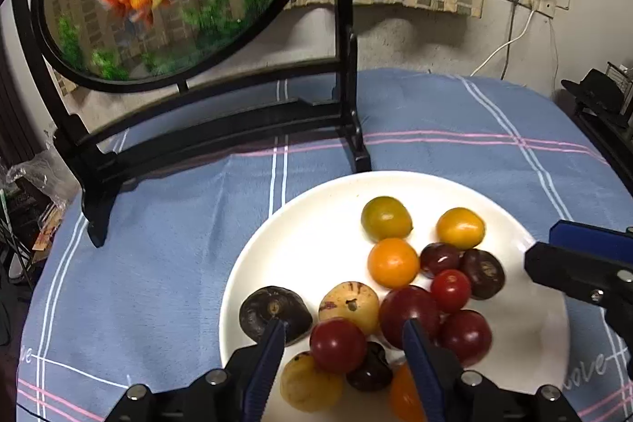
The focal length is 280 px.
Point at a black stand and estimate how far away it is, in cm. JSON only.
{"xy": [254, 125], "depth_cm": 28.1}
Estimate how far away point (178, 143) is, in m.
0.274
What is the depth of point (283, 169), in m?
0.299
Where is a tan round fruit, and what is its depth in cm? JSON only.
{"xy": [351, 300], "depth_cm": 17.7}
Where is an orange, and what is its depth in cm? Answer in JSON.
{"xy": [392, 259], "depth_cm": 19.1}
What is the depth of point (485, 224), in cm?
22.4
